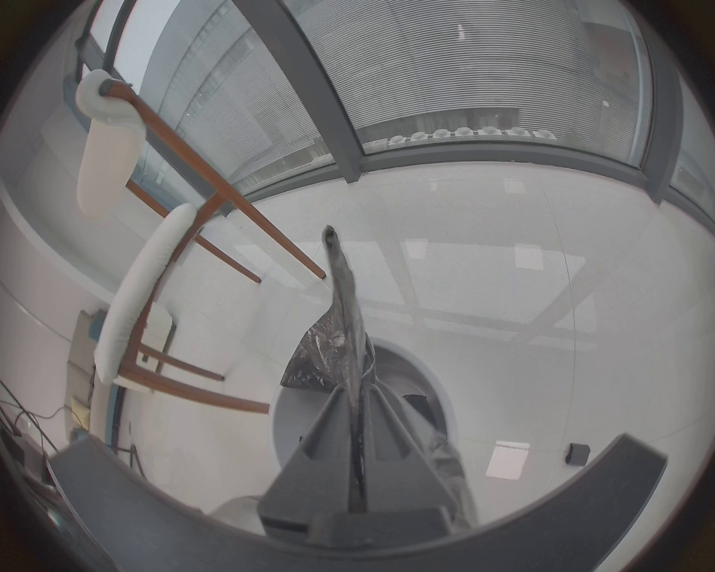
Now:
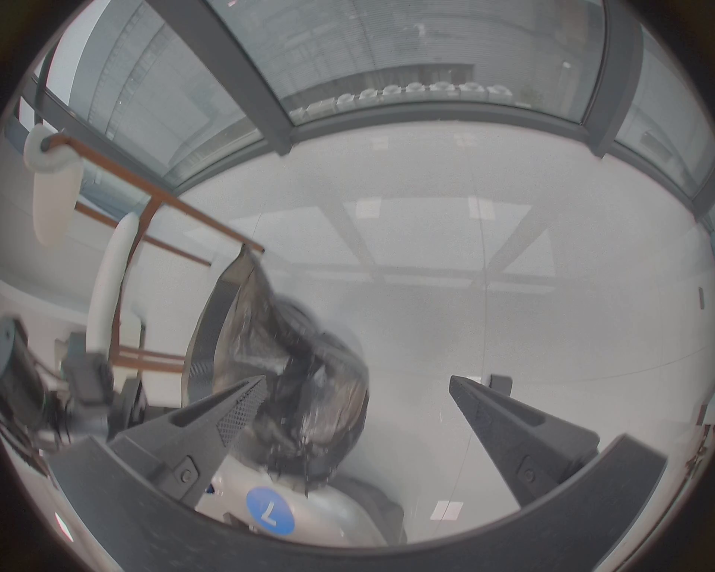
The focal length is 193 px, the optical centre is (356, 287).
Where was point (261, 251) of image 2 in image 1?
[322, 277]
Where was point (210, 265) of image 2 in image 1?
[260, 282]
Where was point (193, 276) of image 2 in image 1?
[239, 289]
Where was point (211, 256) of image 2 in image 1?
[261, 274]
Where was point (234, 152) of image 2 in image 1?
[297, 175]
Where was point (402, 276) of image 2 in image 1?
[489, 327]
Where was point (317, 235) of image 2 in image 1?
[389, 270]
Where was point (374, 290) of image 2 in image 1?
[456, 341]
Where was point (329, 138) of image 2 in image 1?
[400, 172]
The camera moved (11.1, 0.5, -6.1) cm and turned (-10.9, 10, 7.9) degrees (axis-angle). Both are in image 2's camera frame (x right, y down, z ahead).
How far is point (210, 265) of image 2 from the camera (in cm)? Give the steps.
Same point in image 1: (260, 282)
Lens distortion: too large to triangulate
Estimated depth ≈ 77.5 cm
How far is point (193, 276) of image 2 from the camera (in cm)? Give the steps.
Same point in image 1: (239, 289)
Lens distortion: too large to triangulate
Estimated depth ≈ 81.0 cm
